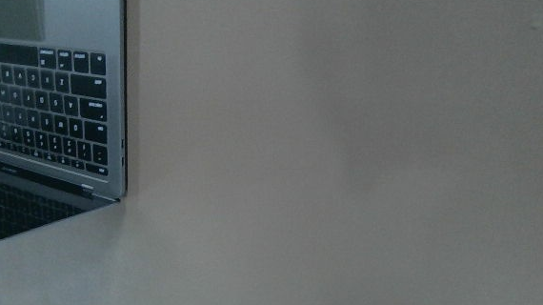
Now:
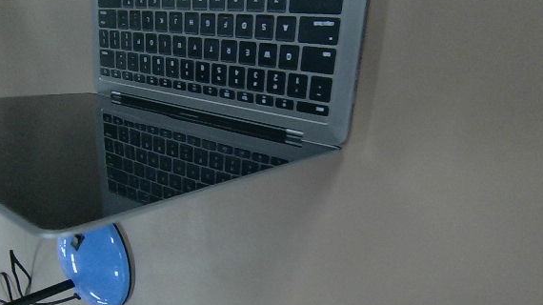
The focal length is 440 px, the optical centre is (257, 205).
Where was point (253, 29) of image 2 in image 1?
[48, 103]
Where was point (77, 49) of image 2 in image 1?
out of view
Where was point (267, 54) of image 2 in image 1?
[60, 124]
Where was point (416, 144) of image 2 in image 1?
[169, 199]
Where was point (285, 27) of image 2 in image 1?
[70, 104]
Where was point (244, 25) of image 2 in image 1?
[41, 99]
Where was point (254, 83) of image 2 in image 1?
[55, 146]
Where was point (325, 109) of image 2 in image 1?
[105, 170]
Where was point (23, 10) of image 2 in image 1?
out of view
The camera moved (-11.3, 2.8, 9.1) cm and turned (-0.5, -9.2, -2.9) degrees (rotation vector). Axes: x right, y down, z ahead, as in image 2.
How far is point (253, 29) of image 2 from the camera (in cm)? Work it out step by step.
Match in image 1: (48, 103)
Lens distortion: small
Corrected for the turn = (48, 103) rotated by (0.5, 9.2, 2.9) degrees = (134, 97)
Disparity in x = 134 - 253 = -119 px
Pixels from centre = 134 - 257 = -123 px
Depth = (focal length × move right - pixels from centre × move ahead) / disparity = (440 × (-11.3) - (-123) × 9.1) / (-119) = (-4972 - (-1119.3)) / (-119) = -3852.7 / (-119) = 32.4 cm
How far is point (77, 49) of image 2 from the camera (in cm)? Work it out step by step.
Match in image 1: out of view, so can't triangulate
Depth ≈ 48.6 cm
